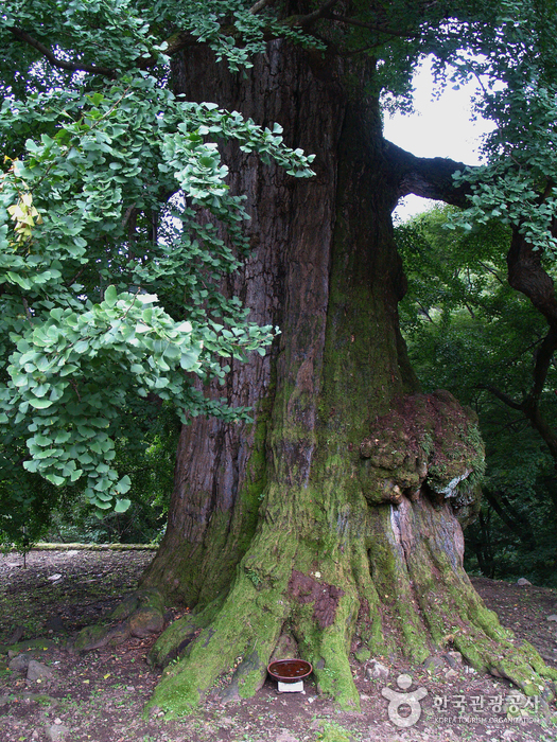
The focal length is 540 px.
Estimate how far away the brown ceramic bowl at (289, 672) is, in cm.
335.7
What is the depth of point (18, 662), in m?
3.676
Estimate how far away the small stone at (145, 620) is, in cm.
407.4
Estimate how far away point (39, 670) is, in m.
3.537
